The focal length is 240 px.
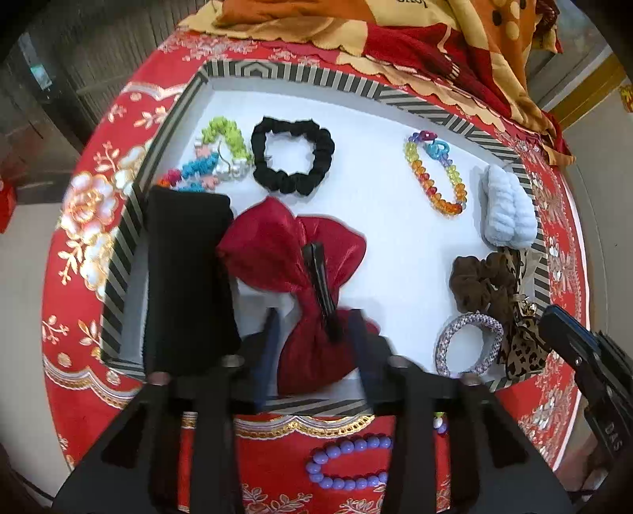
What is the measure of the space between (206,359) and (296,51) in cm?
30.1

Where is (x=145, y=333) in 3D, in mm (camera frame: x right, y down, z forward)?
(-74, 33, 86)

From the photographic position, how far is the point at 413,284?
0.520 feet

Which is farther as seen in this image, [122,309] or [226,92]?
[226,92]

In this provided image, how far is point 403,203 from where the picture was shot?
17.2cm

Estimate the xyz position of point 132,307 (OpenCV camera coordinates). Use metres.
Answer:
(-0.108, 0.029, 0.115)

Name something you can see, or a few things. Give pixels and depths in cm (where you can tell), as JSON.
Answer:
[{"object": "black pouch", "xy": [186, 277], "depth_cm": 9.9}, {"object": "silver braided band", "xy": [469, 344]}, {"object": "red bow clip", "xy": [301, 269], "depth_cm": 12.6}, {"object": "black scrunchie", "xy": [293, 158], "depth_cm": 16.4}, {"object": "purple bead bracelet", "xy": [348, 463]}, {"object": "brown scrunchie", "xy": [481, 281], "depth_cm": 15.2}]

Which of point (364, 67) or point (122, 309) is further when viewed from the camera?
point (364, 67)

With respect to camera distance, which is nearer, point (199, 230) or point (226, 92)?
point (199, 230)

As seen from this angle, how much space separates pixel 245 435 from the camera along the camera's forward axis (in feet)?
0.391

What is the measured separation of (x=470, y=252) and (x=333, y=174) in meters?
0.130

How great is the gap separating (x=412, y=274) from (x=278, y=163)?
122mm

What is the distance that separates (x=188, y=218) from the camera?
106 millimetres

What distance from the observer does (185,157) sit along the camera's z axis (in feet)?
0.494

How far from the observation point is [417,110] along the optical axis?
173 millimetres

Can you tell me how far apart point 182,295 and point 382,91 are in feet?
0.669

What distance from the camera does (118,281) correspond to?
0.101 m

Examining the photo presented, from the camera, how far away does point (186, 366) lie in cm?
9.2
